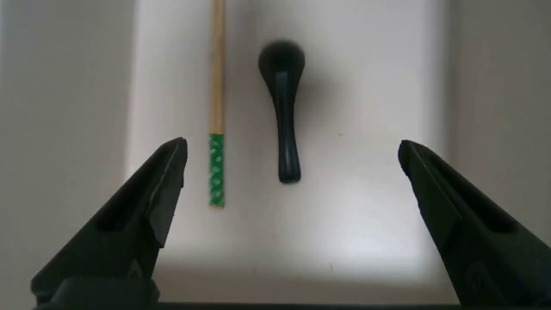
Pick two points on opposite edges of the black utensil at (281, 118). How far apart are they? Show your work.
Physical size ≈ 14.4 cm
Edge pixels: (281, 41), (281, 181)
Size in pixels = 181 - 41 = 140 px
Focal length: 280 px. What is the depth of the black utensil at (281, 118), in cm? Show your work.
Distance from the camera = focal length × physical size / size in pixels = 280 × 14.4 / 140 = 28.8 cm
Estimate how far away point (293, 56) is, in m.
0.287
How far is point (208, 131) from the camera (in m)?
0.304
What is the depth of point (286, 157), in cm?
27.9
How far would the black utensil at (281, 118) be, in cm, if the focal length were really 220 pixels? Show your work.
Distance from the camera = focal length × physical size / size in pixels = 220 × 14.4 / 140 = 22.6 cm
